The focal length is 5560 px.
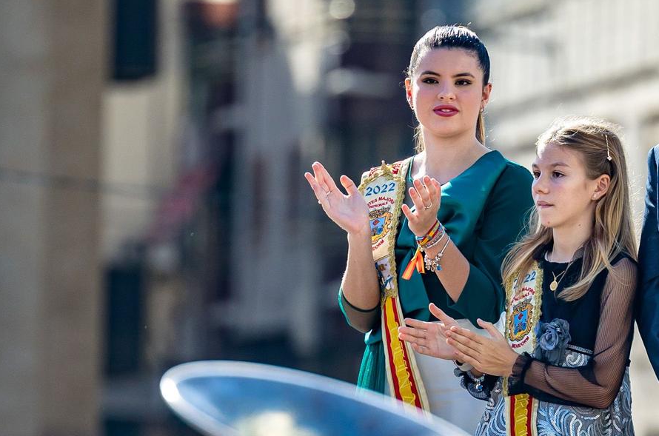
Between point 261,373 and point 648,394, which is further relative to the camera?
point 648,394

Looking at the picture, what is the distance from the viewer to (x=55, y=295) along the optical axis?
193 feet

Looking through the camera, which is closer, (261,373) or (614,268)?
(261,373)

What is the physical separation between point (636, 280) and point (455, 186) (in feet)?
2.28

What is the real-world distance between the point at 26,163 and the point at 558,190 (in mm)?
42090

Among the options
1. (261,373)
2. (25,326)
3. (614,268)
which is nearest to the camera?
(261,373)

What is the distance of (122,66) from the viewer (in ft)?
219

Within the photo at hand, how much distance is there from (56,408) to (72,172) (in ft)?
8.26

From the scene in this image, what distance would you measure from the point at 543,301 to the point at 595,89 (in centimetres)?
5056

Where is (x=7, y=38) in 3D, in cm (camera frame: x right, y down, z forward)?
(-329, -183, 5679)

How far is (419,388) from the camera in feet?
51.3

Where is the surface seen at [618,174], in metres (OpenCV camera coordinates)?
(0.79, -0.12, 15.23)

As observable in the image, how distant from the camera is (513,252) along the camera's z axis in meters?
15.5

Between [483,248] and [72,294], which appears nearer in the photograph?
[483,248]

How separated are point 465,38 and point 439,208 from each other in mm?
486

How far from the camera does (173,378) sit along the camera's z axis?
9.54m

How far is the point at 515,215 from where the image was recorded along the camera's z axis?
15881 millimetres

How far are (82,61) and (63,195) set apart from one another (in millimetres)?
1707

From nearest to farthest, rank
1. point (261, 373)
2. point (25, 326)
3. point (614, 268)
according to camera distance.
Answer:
point (261, 373), point (614, 268), point (25, 326)

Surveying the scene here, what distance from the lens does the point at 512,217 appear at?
15.9m

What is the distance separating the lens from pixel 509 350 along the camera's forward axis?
49.2ft

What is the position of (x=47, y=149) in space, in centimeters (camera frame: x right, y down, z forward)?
(-292, -71, 5749)

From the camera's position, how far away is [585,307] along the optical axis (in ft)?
49.8
